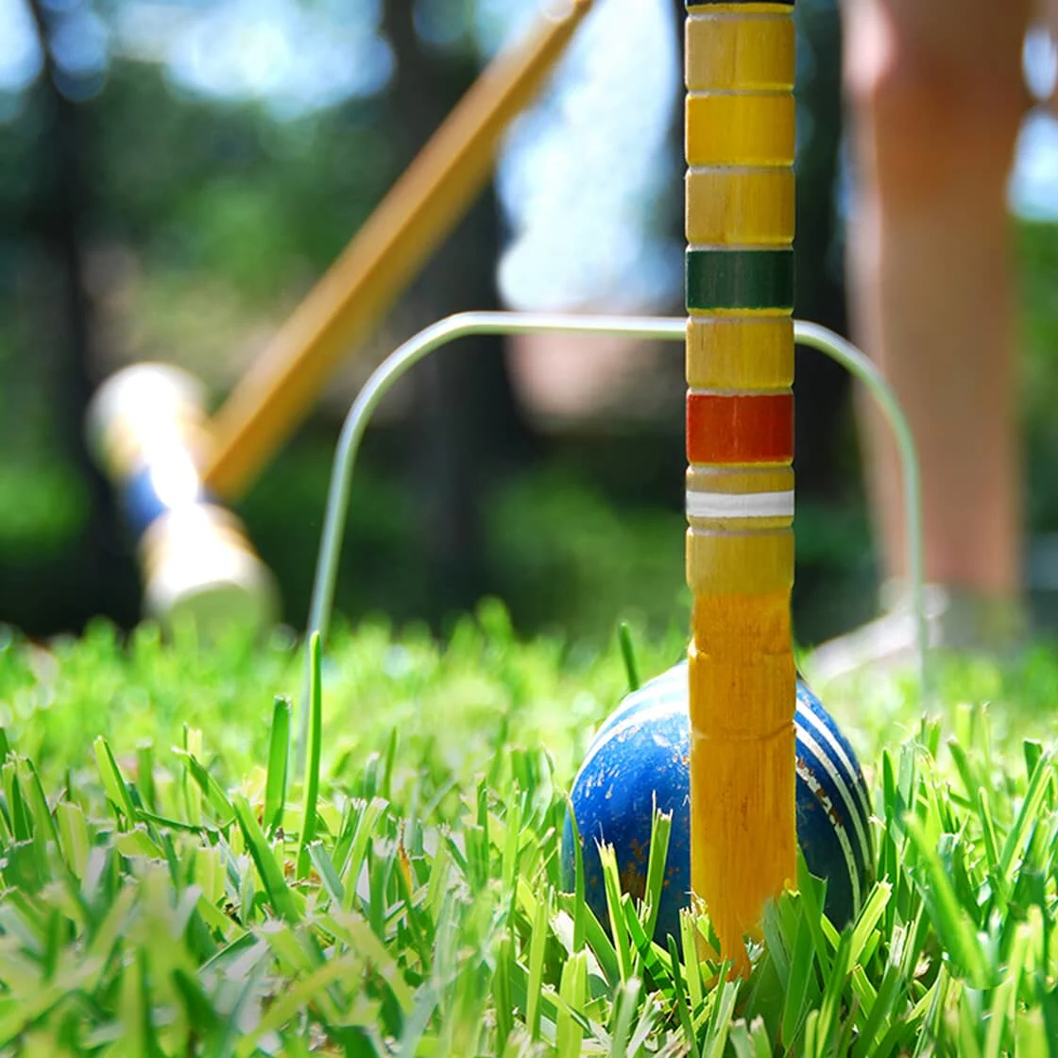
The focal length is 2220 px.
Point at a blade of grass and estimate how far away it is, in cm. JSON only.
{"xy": [311, 757], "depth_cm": 62.9}
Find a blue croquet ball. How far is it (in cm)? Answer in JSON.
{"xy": [663, 777], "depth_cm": 58.9}
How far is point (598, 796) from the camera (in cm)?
59.7
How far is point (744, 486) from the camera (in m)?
0.527
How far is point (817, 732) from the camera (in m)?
0.604
